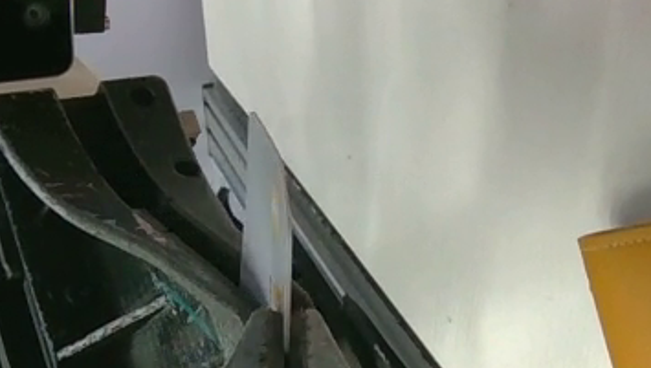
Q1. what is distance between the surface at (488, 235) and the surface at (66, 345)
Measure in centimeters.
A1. Around 17.2 centimeters

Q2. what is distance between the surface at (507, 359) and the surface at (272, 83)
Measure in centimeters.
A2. Around 30.0 centimeters

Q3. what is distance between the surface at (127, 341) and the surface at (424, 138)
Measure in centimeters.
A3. Around 18.5 centimeters

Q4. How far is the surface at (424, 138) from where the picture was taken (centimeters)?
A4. Around 34.9 centimeters

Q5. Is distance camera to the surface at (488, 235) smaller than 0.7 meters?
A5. Yep

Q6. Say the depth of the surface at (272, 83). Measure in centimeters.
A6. Around 55.9 centimeters

